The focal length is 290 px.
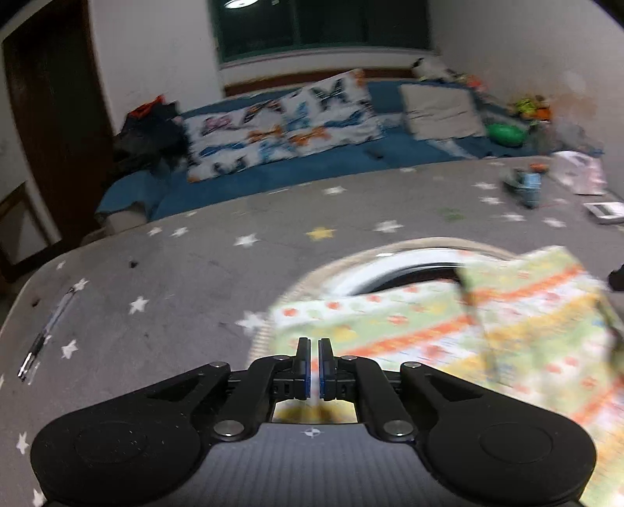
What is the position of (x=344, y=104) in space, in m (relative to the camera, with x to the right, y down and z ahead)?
(0.184, -1.026, 1.538)

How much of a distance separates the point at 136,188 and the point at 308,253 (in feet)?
3.595

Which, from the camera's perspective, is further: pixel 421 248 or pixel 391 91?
pixel 391 91

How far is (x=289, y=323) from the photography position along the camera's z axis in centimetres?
22.3

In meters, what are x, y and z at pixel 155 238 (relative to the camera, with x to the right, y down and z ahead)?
(-0.218, -0.049, 0.353)

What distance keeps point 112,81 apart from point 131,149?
0.850 meters

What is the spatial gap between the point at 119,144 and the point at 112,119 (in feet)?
2.374

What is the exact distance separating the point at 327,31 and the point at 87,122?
2.092 metres

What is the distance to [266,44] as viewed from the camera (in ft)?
6.151

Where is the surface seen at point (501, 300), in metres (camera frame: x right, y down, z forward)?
(0.152, 0.022, 0.199)

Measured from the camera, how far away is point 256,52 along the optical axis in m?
1.901

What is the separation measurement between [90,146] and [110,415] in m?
2.235

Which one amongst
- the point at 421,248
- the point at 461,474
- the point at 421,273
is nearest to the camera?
the point at 461,474

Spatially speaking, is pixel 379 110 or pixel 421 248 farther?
pixel 379 110

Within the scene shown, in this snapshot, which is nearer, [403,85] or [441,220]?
[441,220]

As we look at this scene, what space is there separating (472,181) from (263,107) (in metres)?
1.465

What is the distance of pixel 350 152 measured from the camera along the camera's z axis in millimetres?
1475

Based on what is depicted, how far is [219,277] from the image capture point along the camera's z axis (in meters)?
0.273

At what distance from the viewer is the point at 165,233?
35.9 cm

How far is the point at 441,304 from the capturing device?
0.219 meters

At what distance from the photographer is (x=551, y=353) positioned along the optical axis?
0.162 m

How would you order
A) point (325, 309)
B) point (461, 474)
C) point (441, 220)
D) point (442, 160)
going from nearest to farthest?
point (461, 474), point (325, 309), point (441, 220), point (442, 160)

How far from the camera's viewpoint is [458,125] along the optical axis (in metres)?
1.609
